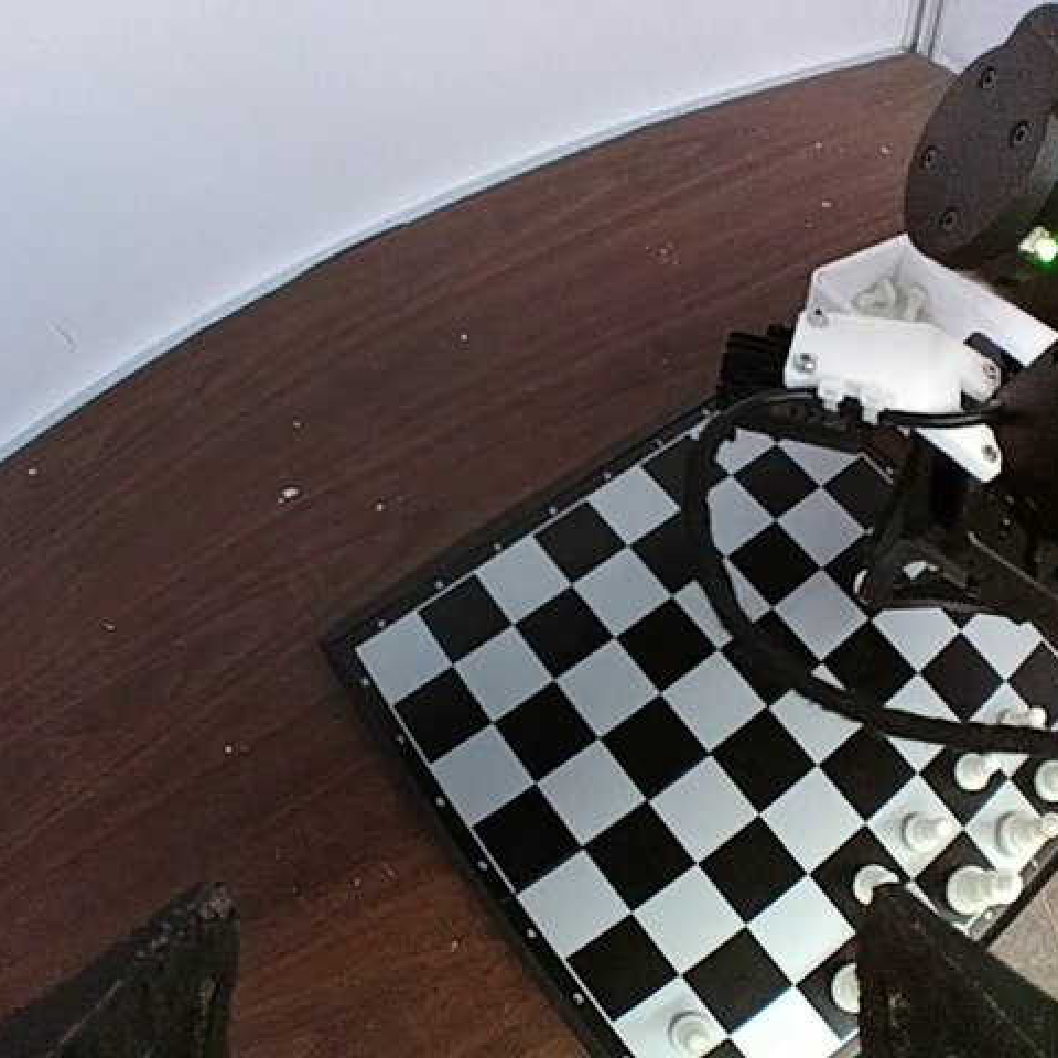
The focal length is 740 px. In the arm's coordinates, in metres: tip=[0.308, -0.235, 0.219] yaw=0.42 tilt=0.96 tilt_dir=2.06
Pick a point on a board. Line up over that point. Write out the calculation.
Board: at (662, 821)
Going straight down, the gripper lands at: (596, 941)
Gap right in the image ≈ 0.027 m
Gap up in the image ≈ 0.047 m
Image right, in the arm's axes = (cos(yaw), sin(yaw)) = (cos(0.42), sin(0.42)) = (0.913, 0.408)
Image up, in the arm's axes = (-sin(yaw), cos(yaw)) = (-0.408, 0.913)
Move = gap right × image right + gap up × image up = 0.027 × (0.913, 0.408) + 0.047 × (-0.408, 0.913) = (0.005, 0.054) m
Goal = tip + move = (0.308, -0.235) + (0.005, 0.054) = (0.313, -0.181) m
Length of the move = √(0.005² + 0.054²) = 0.054 m
Lined up already (within 0.02 m)? 0.054 ≥ 0.02, so no
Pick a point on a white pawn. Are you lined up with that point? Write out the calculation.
White pawn: at (975, 891)
Going straight down, the gripper lands at: (596, 941)
Gap right in the image ≈ 0.153 m
Gap up in the image ≈ 0.005 m
Image right, in the arm's axes = (cos(yaw), sin(yaw)) = (cos(0.42), sin(0.42)) = (0.913, 0.408)
Image up, in the arm's axes = (-sin(yaw), cos(yaw)) = (-0.408, 0.913)
Move = gap right × image right + gap up × image up = 0.153 × (0.913, 0.408) + 0.005 × (-0.408, 0.913) = (0.138, 0.067) m
Goal = tip + move = (0.308, -0.235) + (0.138, 0.067) = (0.446, -0.168) m
Length of the move = √(0.138² + 0.067²) = 0.153 m
Lined up (within 0.02 m)? 0.153 ≥ 0.02, so no
